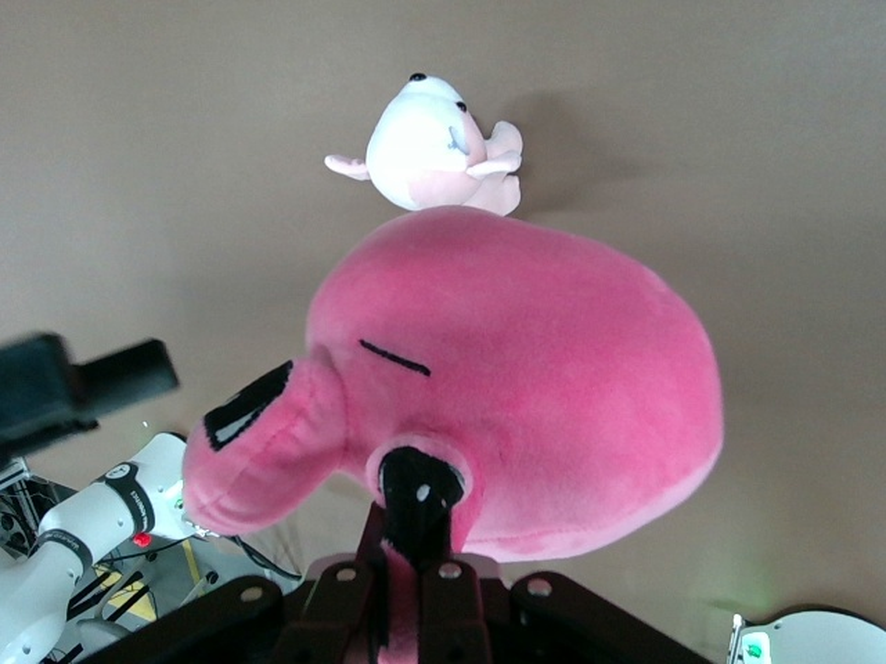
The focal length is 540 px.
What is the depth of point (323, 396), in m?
0.177
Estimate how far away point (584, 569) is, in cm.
73.1
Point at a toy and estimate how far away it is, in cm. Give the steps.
Location: (526, 375)
Endpoints: (313, 301), (596, 547)
Apparent span = √((596 − 313)² + (547 − 301)²) = 375 px
Physical span ≈ 13.1 cm
Distance from the camera = focal length × physical span / apparent span = 540 × 13.1 / 375 = 18.9 cm
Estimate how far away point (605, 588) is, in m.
0.727
